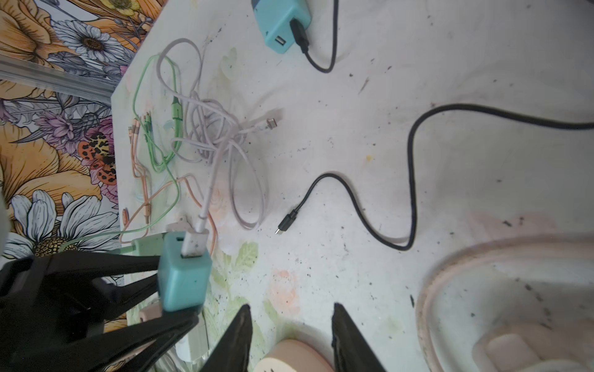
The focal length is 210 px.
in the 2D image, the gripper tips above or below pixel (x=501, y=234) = below
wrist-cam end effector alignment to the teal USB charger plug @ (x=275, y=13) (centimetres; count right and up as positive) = -1.0, 13.6
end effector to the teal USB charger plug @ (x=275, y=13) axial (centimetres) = 15.6
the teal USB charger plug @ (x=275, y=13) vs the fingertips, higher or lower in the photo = higher
